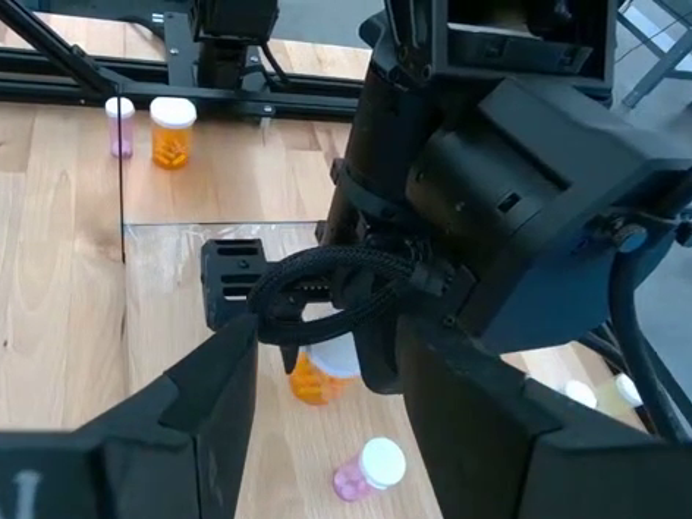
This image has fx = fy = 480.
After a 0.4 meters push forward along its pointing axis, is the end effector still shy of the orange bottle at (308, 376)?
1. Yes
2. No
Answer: 2
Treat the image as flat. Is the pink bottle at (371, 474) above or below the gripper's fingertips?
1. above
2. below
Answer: 2
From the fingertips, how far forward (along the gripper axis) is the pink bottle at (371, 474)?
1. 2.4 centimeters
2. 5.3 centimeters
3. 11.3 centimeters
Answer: 3
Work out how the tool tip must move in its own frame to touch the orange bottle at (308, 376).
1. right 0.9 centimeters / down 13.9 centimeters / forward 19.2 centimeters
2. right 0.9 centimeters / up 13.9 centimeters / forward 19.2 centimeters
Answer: 1
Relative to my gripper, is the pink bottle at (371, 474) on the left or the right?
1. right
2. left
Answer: 1
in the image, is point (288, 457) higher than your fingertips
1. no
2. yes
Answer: 1
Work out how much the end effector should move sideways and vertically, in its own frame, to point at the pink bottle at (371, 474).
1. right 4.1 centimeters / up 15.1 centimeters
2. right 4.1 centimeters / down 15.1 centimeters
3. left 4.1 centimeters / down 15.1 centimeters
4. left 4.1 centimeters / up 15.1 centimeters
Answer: 2
